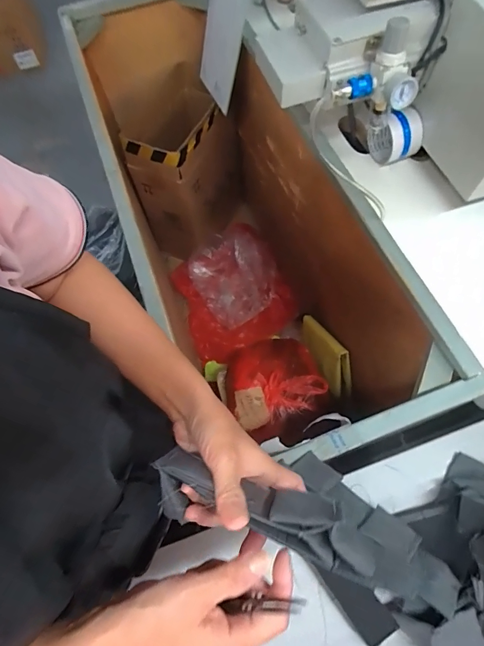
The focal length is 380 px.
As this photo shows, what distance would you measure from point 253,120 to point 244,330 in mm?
711

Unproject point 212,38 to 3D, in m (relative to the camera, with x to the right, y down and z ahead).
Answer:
(-0.091, -0.877, 1.171)

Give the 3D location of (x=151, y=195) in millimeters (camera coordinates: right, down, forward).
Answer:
(-305, -430, 1276)

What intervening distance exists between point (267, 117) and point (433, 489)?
1.014 metres

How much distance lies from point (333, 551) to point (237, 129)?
138.6cm

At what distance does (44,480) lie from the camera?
8.10 inches

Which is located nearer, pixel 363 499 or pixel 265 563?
pixel 265 563

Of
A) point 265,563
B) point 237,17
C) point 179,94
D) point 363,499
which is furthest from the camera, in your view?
point 179,94

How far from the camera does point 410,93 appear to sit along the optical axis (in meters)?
0.559

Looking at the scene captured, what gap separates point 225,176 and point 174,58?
16.09 inches

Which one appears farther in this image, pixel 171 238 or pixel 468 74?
pixel 171 238

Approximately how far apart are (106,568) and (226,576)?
0.173m

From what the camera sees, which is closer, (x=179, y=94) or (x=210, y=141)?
(x=210, y=141)

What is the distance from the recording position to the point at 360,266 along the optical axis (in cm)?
82.3

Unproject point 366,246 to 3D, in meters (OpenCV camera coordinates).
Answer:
(0.234, -0.145, 0.714)

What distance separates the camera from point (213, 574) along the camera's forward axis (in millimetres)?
250

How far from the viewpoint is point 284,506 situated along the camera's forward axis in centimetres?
28.1

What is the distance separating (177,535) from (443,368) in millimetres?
426

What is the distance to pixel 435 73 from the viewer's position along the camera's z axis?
2.046 feet

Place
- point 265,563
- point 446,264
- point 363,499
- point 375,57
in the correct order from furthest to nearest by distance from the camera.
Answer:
point 446,264
point 375,57
point 363,499
point 265,563

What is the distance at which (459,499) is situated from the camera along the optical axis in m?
0.415

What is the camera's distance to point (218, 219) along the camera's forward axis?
147.1cm

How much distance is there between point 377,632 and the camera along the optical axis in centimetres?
39.9
